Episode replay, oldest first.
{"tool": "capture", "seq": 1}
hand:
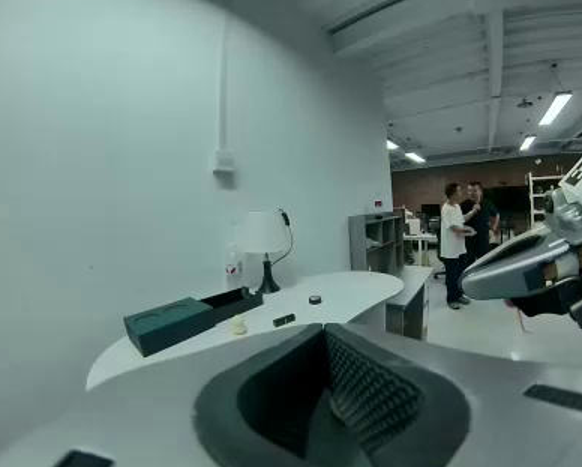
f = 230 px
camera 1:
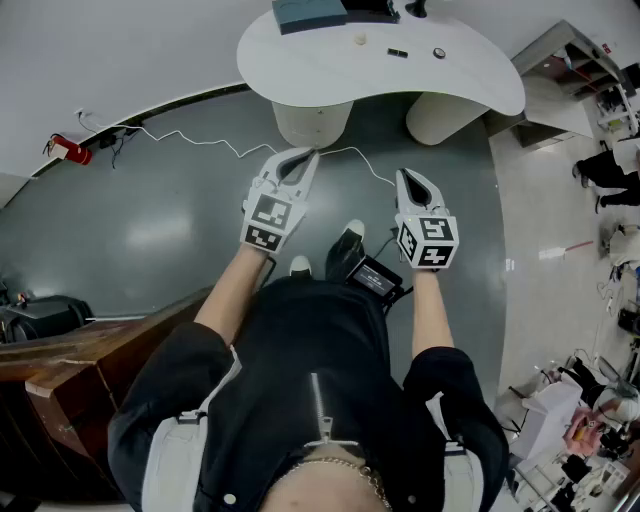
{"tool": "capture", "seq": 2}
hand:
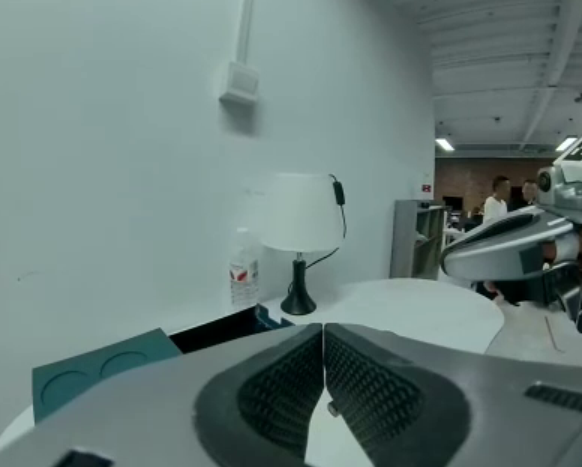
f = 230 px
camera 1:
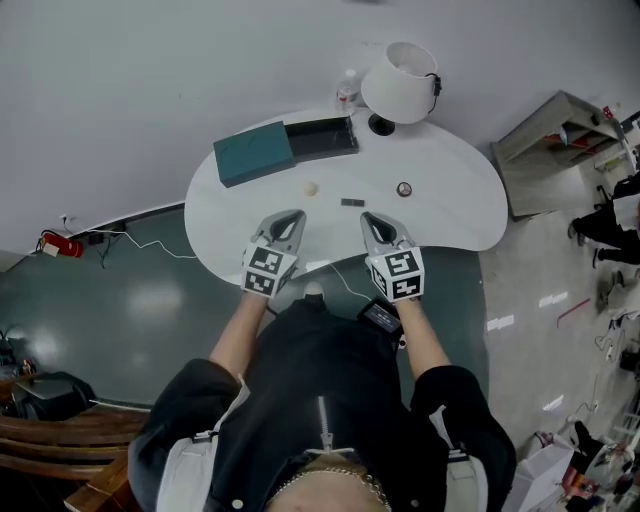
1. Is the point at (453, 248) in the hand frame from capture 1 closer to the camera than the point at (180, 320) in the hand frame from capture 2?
nope
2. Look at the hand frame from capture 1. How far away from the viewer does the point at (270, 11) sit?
1.04 meters
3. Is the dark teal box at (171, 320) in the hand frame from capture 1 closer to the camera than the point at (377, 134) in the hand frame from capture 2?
yep
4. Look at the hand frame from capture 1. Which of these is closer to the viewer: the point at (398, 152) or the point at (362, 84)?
the point at (362, 84)
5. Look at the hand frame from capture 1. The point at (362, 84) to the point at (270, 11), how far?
1.13 meters
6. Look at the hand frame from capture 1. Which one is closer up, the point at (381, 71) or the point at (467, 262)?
the point at (381, 71)
